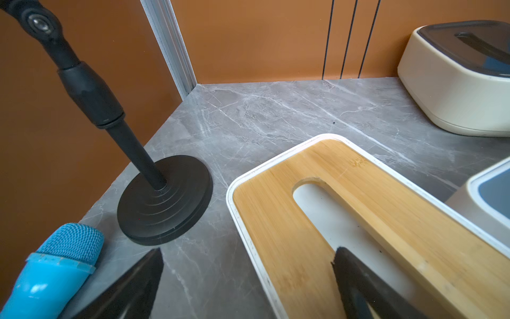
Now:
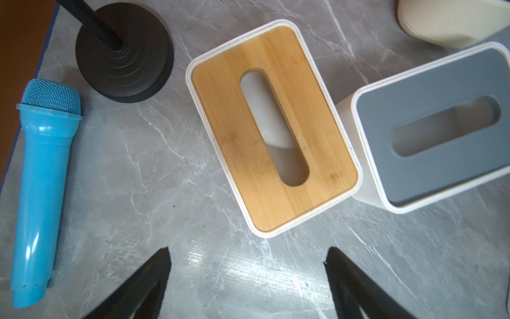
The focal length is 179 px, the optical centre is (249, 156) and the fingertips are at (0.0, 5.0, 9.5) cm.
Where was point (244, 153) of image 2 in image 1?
[326, 307]
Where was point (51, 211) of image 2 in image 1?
out of view
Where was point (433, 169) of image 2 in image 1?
out of view
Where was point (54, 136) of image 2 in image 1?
[43, 300]
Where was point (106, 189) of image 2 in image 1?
out of view
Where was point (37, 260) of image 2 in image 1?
out of view
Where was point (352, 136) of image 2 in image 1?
out of view
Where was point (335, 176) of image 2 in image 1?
out of view
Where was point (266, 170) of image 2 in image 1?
out of view
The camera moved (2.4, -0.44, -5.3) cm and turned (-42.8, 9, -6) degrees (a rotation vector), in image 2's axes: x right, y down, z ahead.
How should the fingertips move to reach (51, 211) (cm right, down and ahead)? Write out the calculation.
Same point in image 1: out of view, so can't triangulate
Estimated depth ≈ 20.5 cm
Right of the camera ≈ -22.7 cm
Down from the camera ≈ 5.9 cm
From the fingertips = (right, down, depth) - fingertips = (-22.7, 5.9, 20.5) - (0.0, 5.0, 9.5) = (-22.7, 0.9, 11.0) cm
Between the fingers? no
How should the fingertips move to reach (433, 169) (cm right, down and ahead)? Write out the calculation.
Same point in image 1: out of view, so can't triangulate
Estimated depth ≈ 18.0 cm
Right of the camera = (x - centre x) * depth / focal length = (433 - 249) * 18.0 / 179 = 18.5 cm
Down from the camera = (y - centre y) * depth / focal length = (169 - 156) * 18.0 / 179 = 1.3 cm
From the fingertips = (right, down, depth) - fingertips = (18.5, 1.3, 18.0) - (0.0, 5.0, 9.5) = (18.5, -3.7, 8.5) cm
Between the fingers? no
